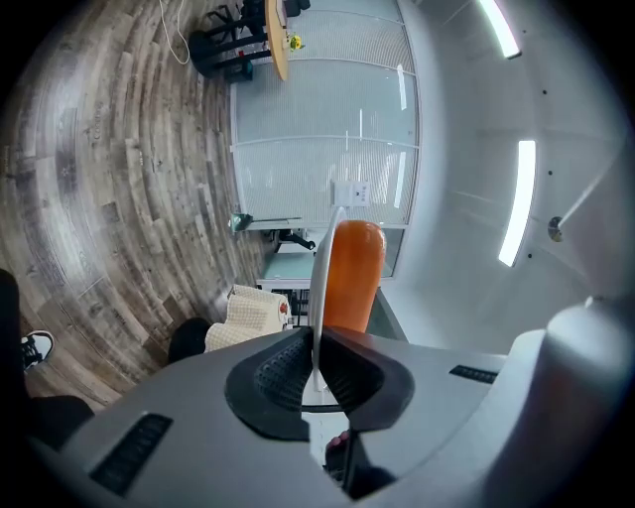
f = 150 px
is the point located at (x=353, y=274) further away than 0.2 ft from cam
=> Yes.
Camera-to-pixel (x=213, y=228) range? Give it in feet.
=> 4 ft.
Give me the range from the camera to pixel (x=254, y=264). Give it in feet.
=> 7 ft.
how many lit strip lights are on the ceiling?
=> Two strip lights
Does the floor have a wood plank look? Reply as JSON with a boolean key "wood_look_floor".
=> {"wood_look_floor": true}
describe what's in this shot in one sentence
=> A sideways fisheye view of a room with glass partitions, with black gripper fingers around a thin white object and a rounded orange object right beside it.
